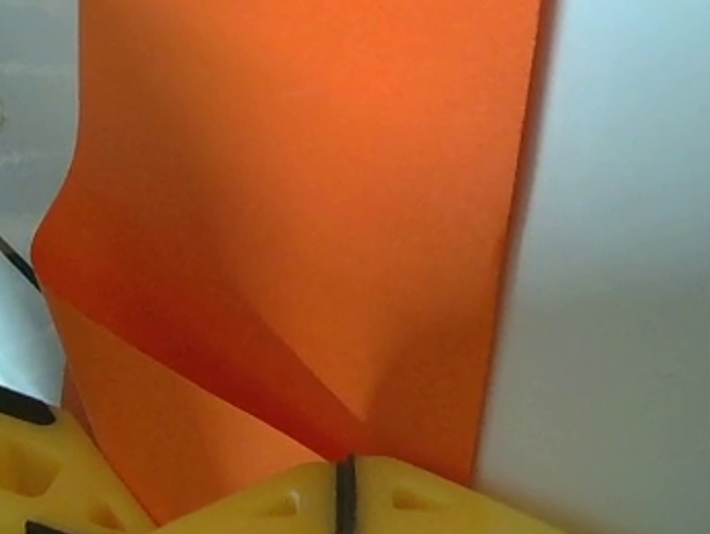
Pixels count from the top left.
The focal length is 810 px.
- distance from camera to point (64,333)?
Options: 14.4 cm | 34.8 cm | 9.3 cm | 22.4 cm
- 14.4 cm
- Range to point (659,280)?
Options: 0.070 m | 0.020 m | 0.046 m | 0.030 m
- 0.070 m
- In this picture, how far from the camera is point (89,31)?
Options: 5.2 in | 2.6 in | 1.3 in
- 5.2 in
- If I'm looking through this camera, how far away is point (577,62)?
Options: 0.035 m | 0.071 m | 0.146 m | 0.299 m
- 0.071 m
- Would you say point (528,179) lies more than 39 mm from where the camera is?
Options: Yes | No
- Yes
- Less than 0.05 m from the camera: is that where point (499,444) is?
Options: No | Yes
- No
